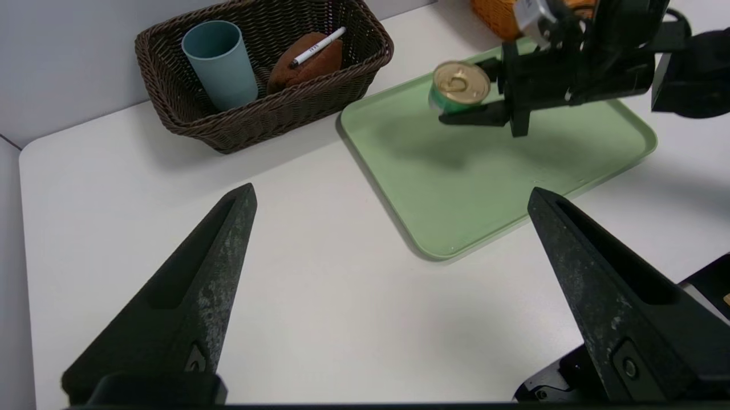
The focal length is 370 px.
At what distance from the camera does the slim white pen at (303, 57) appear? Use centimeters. 46.6
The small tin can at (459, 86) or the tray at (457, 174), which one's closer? small tin can
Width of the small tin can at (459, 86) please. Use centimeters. 6.7
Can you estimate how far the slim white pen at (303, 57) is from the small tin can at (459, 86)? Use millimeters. 202
